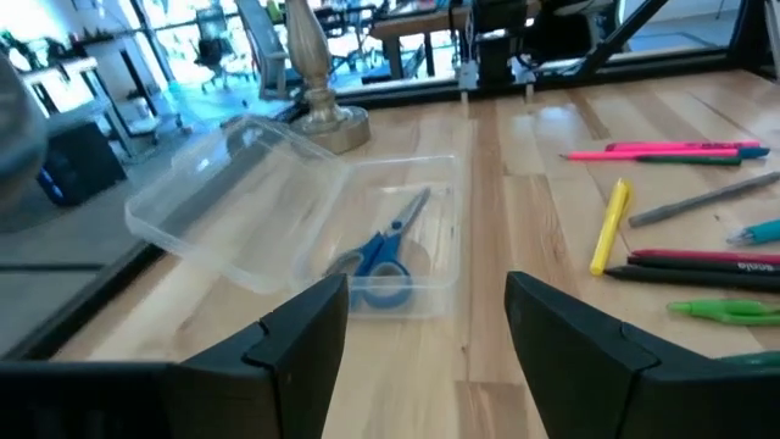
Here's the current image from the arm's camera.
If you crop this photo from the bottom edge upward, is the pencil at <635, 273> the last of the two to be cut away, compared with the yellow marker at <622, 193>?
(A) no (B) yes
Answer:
A
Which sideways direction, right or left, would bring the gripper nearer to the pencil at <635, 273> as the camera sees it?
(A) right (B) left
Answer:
A
